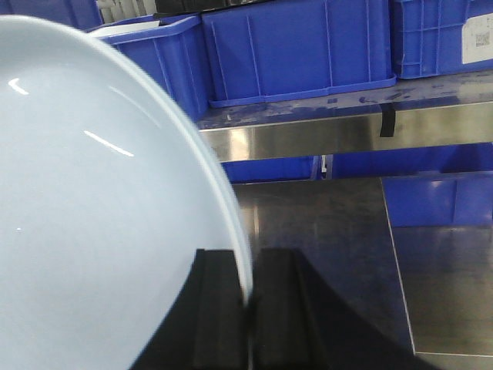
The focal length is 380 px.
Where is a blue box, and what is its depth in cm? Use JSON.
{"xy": [170, 52], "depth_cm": 64.0}
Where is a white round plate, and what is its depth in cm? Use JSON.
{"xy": [115, 189], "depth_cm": 14.3}
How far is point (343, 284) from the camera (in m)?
0.40
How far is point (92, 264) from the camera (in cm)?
14.8
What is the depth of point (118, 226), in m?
0.14
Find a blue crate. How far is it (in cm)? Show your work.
Pixel: (276, 50)
Edges: (209, 57), (389, 39)
Size in pixels = √((389 - 209)² + (57 - 39)²) = 181 px
True size ≈ 32.7 cm
Distance = focal length · true size / size in pixels = 380 · 32.7 / 181 = 68.7 cm
